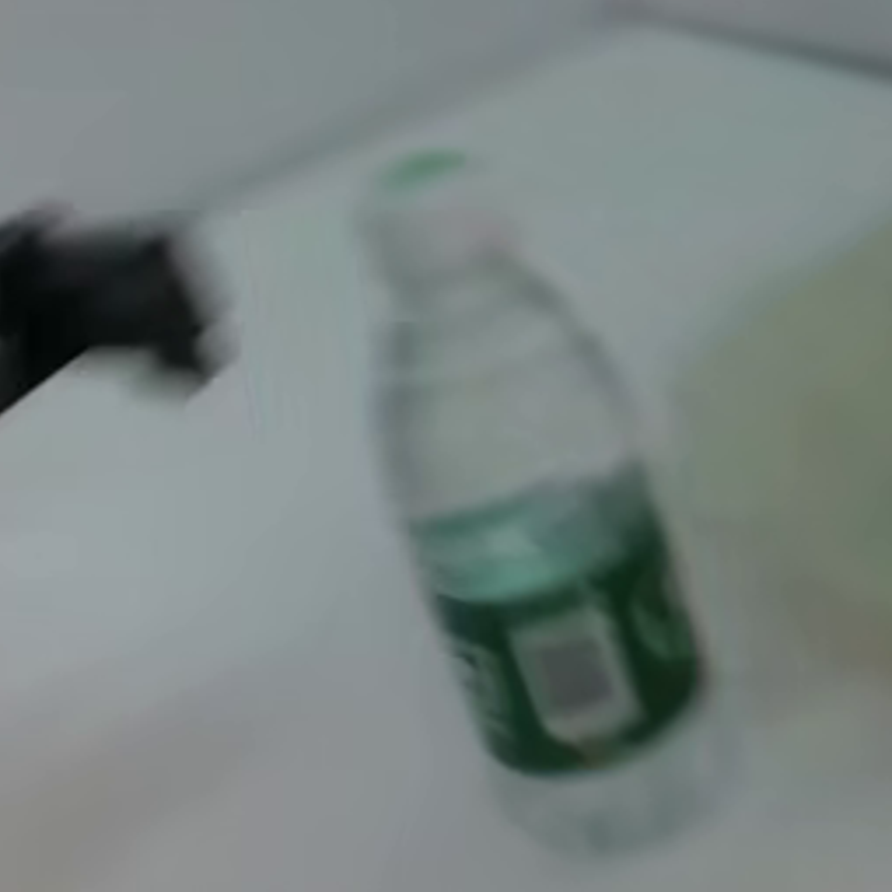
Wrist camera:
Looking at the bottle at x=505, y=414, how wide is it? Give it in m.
0.057 metres

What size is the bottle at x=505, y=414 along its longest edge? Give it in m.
0.178 metres

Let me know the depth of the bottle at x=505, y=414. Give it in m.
0.480 metres

